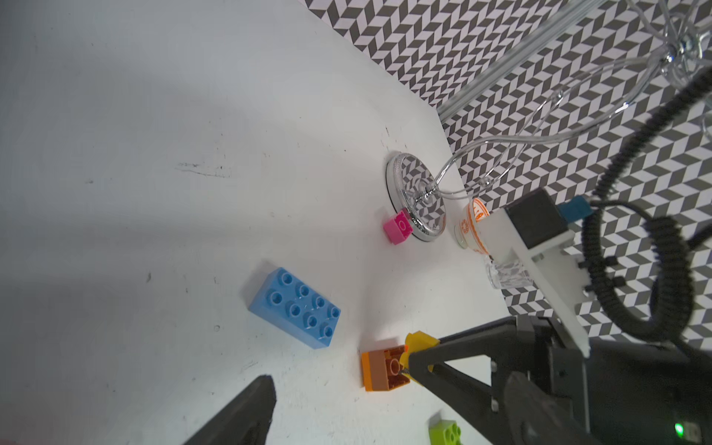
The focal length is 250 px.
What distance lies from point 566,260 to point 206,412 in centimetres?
23.4

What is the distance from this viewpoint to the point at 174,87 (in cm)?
19.6

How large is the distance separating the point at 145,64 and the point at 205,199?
105 millimetres

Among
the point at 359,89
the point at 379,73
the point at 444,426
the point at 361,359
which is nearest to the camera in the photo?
the point at 361,359

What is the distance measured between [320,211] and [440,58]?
515 millimetres

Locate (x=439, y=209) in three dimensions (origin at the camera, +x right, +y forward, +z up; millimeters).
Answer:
(112, 450, 50)

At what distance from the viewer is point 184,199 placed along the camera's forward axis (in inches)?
6.93

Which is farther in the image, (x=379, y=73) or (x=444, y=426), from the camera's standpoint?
(x=379, y=73)

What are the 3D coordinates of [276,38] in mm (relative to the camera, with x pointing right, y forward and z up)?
(-125, 308, 234)

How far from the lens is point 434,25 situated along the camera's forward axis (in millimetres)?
493

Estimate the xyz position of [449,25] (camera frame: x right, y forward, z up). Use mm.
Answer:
(144, 504, 407)

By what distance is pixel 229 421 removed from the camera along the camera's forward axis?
0.222 ft

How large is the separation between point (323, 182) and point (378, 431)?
0.24 meters

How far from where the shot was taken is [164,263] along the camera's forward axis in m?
0.16

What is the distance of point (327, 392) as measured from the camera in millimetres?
209

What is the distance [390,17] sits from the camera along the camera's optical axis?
447 mm

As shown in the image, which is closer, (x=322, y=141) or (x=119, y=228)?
(x=119, y=228)

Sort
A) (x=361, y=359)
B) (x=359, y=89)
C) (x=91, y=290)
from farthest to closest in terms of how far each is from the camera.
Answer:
(x=359, y=89) → (x=361, y=359) → (x=91, y=290)

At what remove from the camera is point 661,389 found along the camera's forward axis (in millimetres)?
115

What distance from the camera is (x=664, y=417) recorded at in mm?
112

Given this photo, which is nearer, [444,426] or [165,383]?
[165,383]

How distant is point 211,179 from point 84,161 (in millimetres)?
64

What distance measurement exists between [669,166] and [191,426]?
813mm
